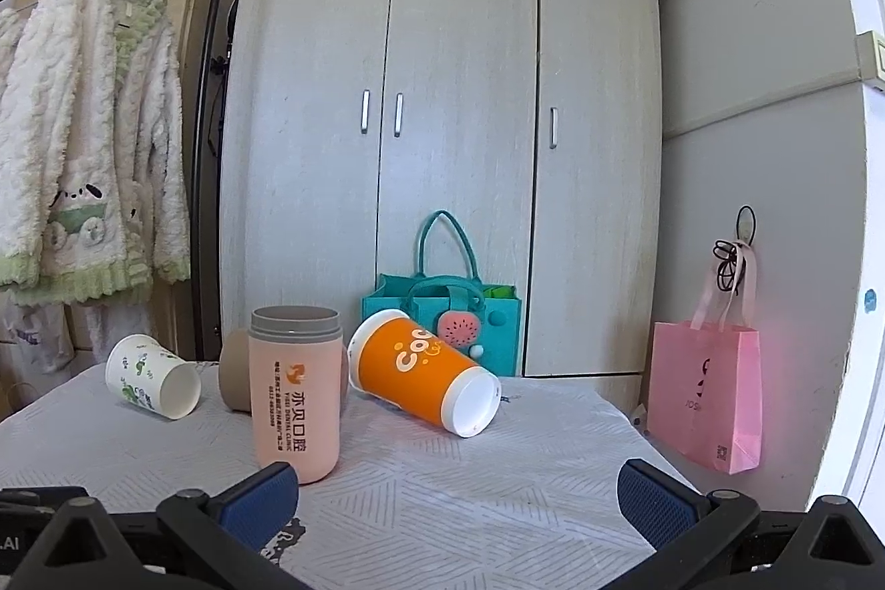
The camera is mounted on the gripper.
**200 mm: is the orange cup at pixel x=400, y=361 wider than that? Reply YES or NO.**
NO

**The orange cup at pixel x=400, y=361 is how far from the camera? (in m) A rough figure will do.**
0.43 m

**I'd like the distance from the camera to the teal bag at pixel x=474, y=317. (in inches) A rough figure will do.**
36 in

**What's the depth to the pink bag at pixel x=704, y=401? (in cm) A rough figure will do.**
87 cm

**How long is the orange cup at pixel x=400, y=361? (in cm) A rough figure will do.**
15 cm

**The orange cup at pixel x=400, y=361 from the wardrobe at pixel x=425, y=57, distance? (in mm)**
845 mm

